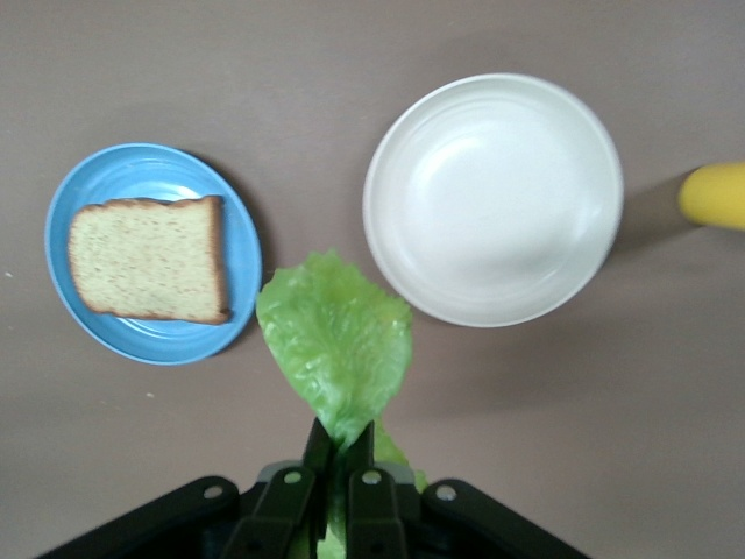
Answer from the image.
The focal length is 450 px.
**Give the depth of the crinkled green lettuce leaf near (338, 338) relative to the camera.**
~15.2 centimeters

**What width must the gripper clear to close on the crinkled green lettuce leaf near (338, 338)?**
~4.7 centimeters

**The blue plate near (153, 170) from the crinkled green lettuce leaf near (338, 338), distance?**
~31.7 centimeters

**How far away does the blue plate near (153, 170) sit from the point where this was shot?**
~38.7 centimeters

